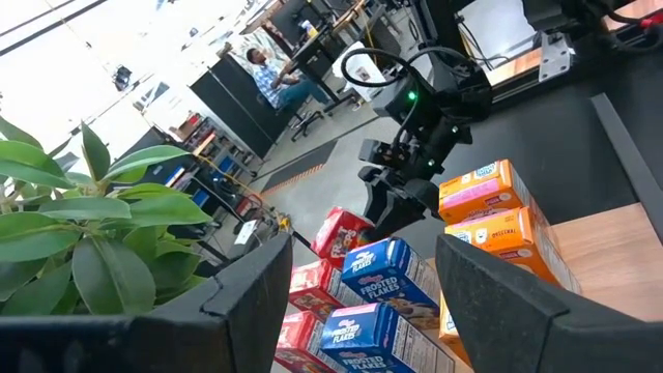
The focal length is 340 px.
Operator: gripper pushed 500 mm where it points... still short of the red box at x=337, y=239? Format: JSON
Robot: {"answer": false}
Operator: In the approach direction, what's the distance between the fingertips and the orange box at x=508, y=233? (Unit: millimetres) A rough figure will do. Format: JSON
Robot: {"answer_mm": 134}
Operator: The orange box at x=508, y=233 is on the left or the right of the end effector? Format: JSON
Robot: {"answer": "right"}
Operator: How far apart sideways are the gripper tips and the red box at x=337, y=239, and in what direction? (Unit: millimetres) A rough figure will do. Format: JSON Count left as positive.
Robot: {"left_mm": 8}
